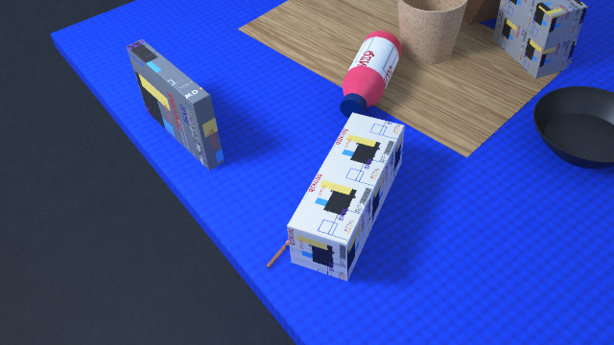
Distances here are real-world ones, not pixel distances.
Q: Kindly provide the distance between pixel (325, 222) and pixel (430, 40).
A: Roughly 338 millimetres
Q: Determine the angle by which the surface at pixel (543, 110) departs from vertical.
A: Roughly 33 deg
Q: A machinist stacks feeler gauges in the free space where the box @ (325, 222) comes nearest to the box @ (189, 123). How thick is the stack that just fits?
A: Roughly 133 millimetres
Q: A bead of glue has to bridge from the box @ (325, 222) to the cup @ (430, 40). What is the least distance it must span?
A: Roughly 178 millimetres
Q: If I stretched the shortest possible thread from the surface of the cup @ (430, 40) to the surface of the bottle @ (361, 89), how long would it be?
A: Roughly 15 millimetres
